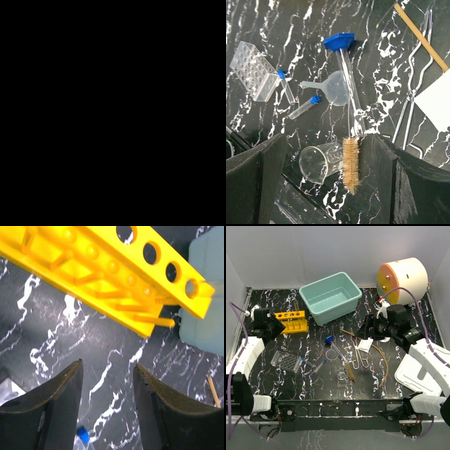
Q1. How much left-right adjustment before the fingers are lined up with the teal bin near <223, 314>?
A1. right: 148 mm

